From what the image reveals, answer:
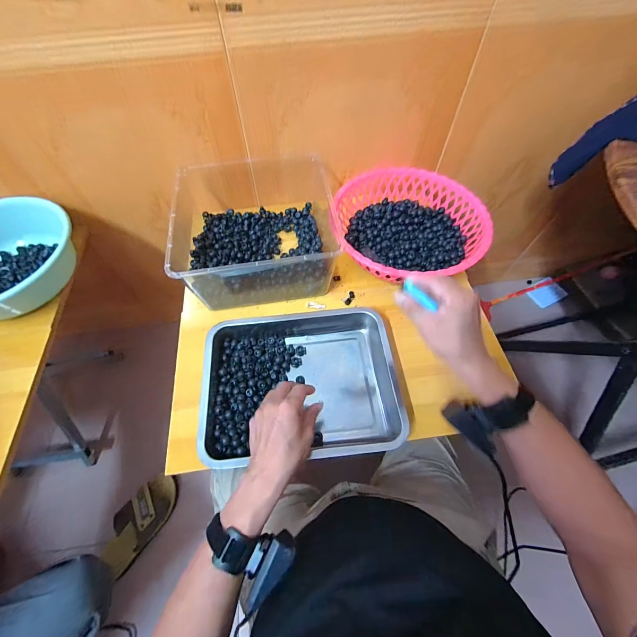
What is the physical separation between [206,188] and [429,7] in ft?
1.758

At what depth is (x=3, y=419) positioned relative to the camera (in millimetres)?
502

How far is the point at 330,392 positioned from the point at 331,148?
20.95 inches

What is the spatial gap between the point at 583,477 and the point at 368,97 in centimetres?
69.2

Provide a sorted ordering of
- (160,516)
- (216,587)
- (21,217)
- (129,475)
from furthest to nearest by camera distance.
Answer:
(129,475) > (160,516) > (21,217) > (216,587)

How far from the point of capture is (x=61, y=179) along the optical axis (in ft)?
2.106

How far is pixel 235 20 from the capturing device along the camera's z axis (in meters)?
0.474

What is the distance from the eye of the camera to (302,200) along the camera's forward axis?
0.772 meters

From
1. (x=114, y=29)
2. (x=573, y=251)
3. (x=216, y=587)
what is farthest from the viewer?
(x=573, y=251)

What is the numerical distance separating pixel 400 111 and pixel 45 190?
79.3cm

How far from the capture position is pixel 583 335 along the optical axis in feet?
3.876

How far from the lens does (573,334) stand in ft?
3.904

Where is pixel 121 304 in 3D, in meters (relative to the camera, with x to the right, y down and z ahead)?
(-0.688, -0.048, 1.031)

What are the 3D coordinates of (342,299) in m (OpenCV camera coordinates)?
(0.047, -0.038, 0.621)

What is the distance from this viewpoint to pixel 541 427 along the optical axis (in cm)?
34.2

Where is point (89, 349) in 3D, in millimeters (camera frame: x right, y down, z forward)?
(-740, 101, 955)

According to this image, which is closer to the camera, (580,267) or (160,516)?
(160,516)

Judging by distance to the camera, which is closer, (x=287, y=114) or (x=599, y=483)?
(x=599, y=483)

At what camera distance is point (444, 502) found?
20.75 inches

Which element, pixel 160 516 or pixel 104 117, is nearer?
pixel 104 117

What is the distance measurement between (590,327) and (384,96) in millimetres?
1202

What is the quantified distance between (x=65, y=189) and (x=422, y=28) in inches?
31.03

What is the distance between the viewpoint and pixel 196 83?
533 millimetres
